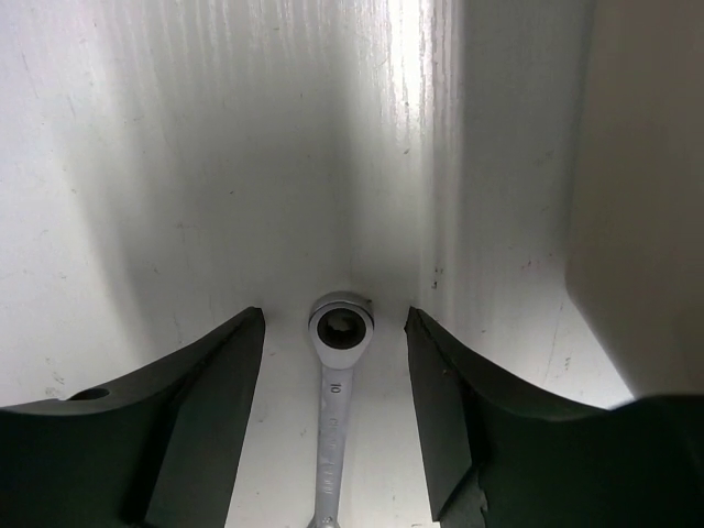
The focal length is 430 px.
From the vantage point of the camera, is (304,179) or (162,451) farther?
(304,179)

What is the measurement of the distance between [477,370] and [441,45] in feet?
0.278

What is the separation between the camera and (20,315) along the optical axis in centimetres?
15.1

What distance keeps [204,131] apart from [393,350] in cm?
9.5

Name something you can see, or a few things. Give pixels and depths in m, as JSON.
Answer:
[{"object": "short silver wrench", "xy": [333, 378], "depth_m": 0.159}]

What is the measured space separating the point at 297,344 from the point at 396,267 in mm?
46

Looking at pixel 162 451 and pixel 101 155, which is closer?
pixel 162 451

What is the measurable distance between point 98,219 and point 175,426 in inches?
3.47

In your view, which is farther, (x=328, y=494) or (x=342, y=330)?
(x=328, y=494)

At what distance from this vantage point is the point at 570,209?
0.431 feet

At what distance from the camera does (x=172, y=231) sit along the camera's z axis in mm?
137

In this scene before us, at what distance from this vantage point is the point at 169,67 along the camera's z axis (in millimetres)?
118

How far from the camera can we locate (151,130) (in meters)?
0.125

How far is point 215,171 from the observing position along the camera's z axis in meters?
0.129

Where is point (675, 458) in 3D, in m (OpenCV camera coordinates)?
(0.024, 0.014, 0.032)

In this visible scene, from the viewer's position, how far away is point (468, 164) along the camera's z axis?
5.02 inches

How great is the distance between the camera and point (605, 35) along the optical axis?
0.340ft

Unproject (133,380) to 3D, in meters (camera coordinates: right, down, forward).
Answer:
(-0.044, 0.022, 0.085)
